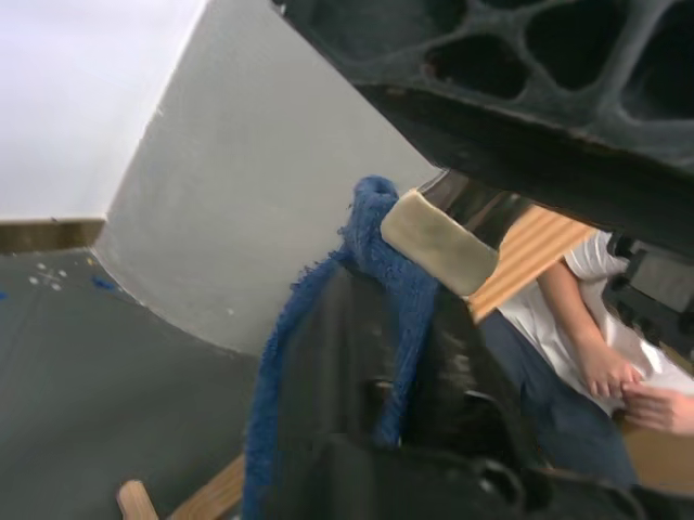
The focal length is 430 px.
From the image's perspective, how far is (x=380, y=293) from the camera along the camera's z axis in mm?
75

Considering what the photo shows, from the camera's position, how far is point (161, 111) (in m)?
0.866

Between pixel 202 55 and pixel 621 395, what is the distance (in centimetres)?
102.2

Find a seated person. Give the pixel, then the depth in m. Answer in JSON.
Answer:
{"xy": [608, 368], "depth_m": 0.800}

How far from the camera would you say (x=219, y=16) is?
0.773 m

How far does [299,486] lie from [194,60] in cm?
91.7

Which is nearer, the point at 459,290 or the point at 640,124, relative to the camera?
the point at 640,124

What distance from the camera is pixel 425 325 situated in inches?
2.74

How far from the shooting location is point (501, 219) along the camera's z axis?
71 millimetres

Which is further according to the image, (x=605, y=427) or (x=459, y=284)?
(x=605, y=427)

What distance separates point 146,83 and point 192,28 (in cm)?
13.3

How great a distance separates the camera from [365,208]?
8.3 centimetres

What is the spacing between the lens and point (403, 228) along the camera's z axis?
75 millimetres

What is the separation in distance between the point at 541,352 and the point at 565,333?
68 millimetres

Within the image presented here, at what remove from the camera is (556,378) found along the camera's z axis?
0.882m

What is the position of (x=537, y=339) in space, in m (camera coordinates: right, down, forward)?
(0.414, 0.170, 0.911)

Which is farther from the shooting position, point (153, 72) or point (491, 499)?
point (153, 72)

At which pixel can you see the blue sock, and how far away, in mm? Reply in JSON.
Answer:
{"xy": [381, 271], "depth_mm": 77}

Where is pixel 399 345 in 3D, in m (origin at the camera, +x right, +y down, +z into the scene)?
(0.009, 0.013, 0.067)
